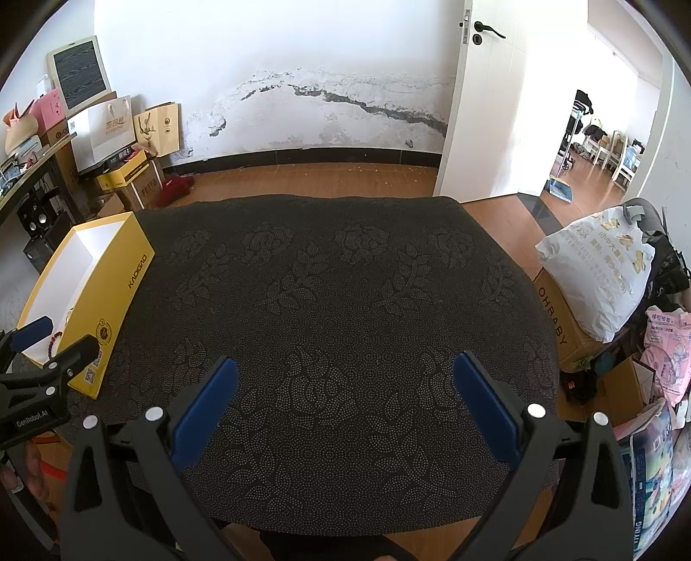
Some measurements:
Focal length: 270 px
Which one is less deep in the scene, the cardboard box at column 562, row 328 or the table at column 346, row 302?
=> the table
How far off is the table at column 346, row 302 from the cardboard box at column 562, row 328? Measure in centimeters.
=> 75.9 centimeters
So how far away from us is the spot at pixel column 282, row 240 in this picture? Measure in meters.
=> 0.445 meters
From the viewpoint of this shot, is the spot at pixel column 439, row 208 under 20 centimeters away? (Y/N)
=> N
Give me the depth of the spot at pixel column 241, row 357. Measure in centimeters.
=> 31.0 centimeters
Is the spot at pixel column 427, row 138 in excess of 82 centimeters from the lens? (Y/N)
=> Y
